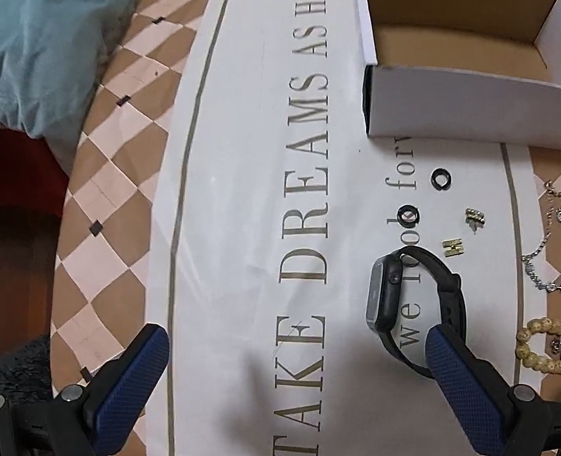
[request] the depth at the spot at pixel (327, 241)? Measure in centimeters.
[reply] 18.0cm or so.
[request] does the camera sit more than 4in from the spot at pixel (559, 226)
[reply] yes
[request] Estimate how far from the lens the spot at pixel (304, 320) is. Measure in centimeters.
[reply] 17.3cm or so.
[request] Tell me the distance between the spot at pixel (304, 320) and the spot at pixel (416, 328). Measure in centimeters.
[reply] They're about 6.4cm apart.
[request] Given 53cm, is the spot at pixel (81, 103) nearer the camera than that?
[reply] yes
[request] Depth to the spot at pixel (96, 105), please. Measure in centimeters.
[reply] 26.0cm.
